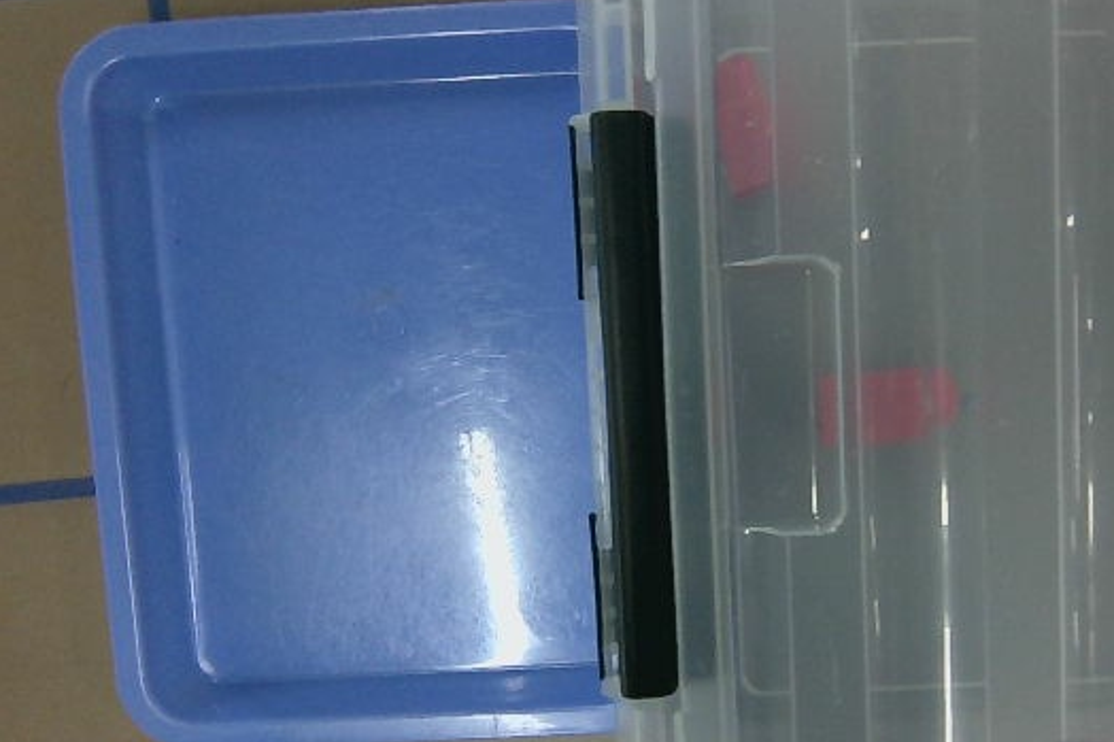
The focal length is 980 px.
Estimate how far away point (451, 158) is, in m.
0.460
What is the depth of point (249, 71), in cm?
44.8
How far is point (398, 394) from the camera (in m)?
0.469
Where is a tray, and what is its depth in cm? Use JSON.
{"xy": [360, 358], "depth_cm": 46.8}
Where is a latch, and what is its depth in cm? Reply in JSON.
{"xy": [636, 400], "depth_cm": 29.7}
